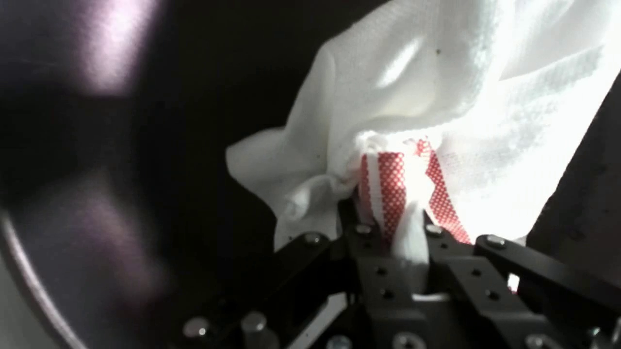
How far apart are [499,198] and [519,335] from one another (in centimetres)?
10.2

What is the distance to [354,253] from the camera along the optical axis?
0.370 ft

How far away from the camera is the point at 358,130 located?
5.78 inches

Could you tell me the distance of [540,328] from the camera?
3.02 inches

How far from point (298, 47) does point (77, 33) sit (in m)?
0.090

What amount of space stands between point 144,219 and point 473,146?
161 mm

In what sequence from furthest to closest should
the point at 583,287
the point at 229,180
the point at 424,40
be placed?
the point at 229,180 > the point at 424,40 > the point at 583,287

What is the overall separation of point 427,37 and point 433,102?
0.083 ft

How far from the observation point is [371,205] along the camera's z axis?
13.2 centimetres

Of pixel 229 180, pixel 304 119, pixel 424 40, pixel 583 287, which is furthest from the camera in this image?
pixel 229 180

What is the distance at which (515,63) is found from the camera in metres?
0.149

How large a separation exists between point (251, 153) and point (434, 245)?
9.3 cm

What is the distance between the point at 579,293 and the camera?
0.098m

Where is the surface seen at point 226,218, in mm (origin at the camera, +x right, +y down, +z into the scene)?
(-44, 23, 189)

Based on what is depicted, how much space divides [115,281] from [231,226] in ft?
0.196

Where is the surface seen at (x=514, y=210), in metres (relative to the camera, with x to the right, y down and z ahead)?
(0.096, 0.017, 0.168)

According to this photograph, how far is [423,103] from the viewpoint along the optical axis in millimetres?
147

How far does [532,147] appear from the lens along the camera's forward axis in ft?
0.510

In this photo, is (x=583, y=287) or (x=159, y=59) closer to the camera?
(x=583, y=287)

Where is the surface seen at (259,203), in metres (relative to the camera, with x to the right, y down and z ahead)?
(-0.027, 0.015, 0.187)

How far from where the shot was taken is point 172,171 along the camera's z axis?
18.0cm

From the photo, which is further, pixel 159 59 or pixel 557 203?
pixel 557 203

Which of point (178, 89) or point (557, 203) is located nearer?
point (178, 89)
